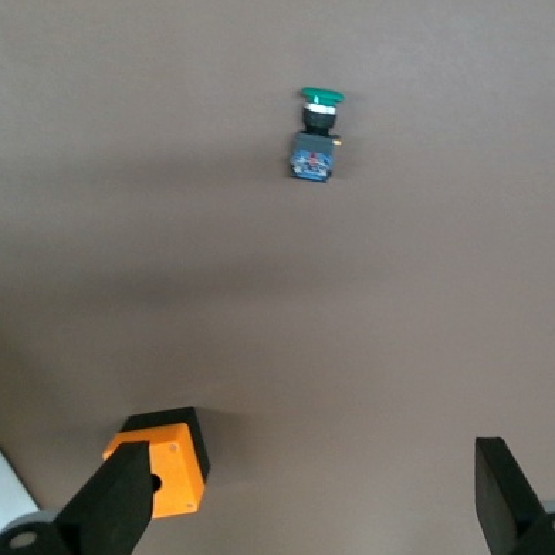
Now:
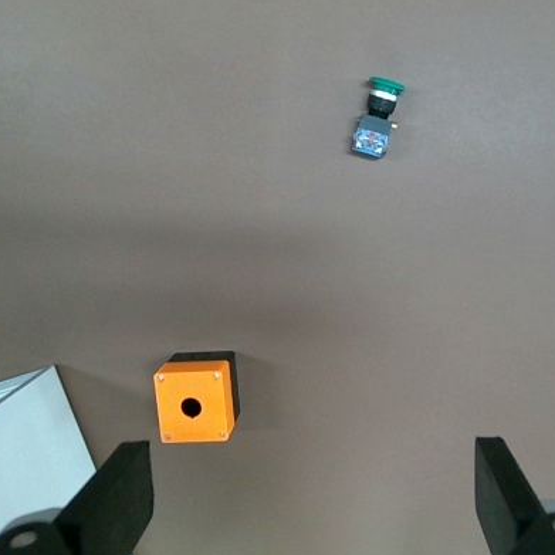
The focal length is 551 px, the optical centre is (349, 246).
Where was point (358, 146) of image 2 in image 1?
[297, 171]
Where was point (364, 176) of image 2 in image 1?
[308, 201]
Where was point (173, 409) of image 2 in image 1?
hidden
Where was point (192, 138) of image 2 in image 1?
[105, 180]
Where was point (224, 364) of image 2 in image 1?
[182, 427]
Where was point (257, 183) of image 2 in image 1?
[189, 223]
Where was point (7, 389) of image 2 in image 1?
out of view
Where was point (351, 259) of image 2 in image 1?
[308, 294]
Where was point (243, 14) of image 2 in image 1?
[141, 27]
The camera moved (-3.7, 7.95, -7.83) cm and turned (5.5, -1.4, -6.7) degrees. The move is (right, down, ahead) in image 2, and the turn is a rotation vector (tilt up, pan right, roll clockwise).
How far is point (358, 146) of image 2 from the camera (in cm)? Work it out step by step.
Match in image 1: (297, 171)
Lens distortion: small
With the camera's turn undone = (297, 171) rotated by (-5.5, 1.4, 6.7) degrees = (317, 220)
Shift in y = 220 − 146 = 74 px
Pixels from centre = 220 − 246 = -26 px
Depth = (focal length × move down − pixels from centre × move ahead) ÷ shift = (551 × 7.95 − (-26) × (-7.83)) ÷ 74 = (4380.45 − 203.58) ÷ 74 = 4176.87 ÷ 74 = 56.4 cm
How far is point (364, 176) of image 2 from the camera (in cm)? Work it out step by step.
Match in image 1: (308, 201)
Lens distortion: small
With the camera's turn undone = (308, 201) rotated by (-5.5, 1.4, 6.7) degrees = (324, 250)
Shift in y = 250 − 176 = 74 px
Pixels from centre = 250 − 246 = 4 px
Depth = (focal length × move down − pixels from centre × move ahead) ÷ shift = (551 × 7.95 − 4 × (-7.83)) ÷ 74 = (4380.45 − (-31.32)) ÷ 74 = 4411.77 ÷ 74 = 59.6 cm
